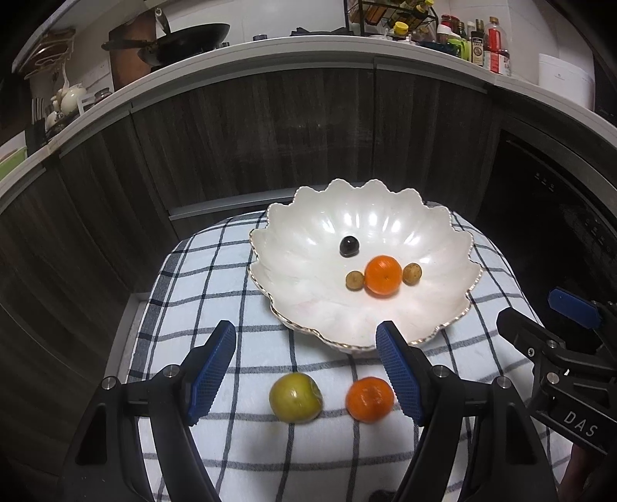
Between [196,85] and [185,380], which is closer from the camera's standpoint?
[185,380]

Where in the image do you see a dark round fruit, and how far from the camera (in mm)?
[349, 246], 322 mm

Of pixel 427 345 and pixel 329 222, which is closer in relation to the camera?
pixel 427 345

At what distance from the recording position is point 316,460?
0.16 m

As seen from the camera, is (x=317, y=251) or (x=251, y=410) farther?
(x=317, y=251)

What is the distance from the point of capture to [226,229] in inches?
16.11

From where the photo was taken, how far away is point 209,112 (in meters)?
0.43

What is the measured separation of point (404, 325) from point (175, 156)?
608 mm

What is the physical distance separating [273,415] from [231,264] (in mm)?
224

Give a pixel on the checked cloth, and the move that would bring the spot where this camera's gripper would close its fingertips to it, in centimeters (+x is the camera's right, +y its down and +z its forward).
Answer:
(231, 294), offset (-9.9, 0.6, 17.5)

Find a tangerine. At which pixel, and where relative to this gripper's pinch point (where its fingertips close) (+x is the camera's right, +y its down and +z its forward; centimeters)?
(383, 275), offset (8.9, -2.1, 13.0)

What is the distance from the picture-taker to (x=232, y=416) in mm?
194

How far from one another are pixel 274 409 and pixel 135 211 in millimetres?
696

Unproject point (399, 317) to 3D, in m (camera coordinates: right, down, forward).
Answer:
(0.110, 0.063, 0.258)

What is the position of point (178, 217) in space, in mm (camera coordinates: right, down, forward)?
(-374, -133, 616)

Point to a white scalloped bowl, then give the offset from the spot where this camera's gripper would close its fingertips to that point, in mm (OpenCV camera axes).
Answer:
[309, 301], offset (4, 11, 151)

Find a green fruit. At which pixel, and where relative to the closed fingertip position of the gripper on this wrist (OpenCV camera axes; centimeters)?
(295, 397), offset (-0.8, 7.6, 4.4)

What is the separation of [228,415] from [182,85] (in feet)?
1.99

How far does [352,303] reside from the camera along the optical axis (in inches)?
11.02

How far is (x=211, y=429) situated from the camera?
18.2 centimetres

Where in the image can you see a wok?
(185, 41)

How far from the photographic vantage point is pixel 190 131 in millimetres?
452

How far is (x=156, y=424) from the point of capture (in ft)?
0.14
